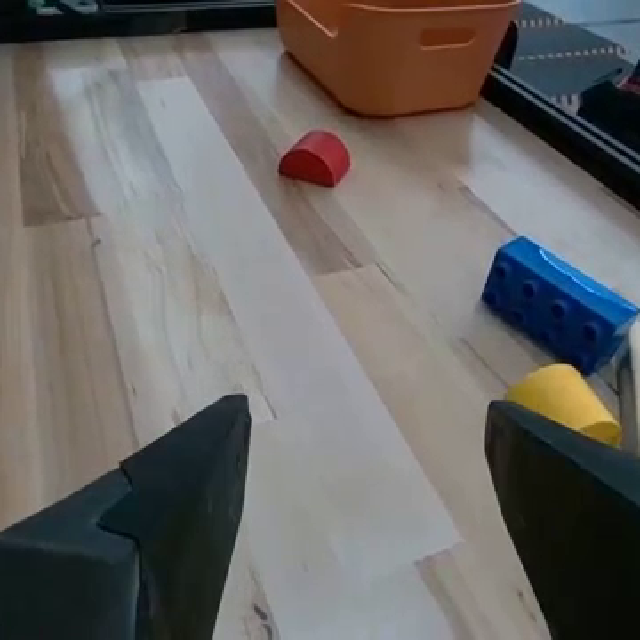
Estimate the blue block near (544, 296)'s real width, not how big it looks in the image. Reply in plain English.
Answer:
The physical width of the blue block near (544, 296) comes out to 37 millimetres.
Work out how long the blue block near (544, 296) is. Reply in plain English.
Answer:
The estimate for the length of the blue block near (544, 296) is 66 millimetres.
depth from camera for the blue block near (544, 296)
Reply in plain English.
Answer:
From the lens, the blue block near (544, 296) is about 258 millimetres away.
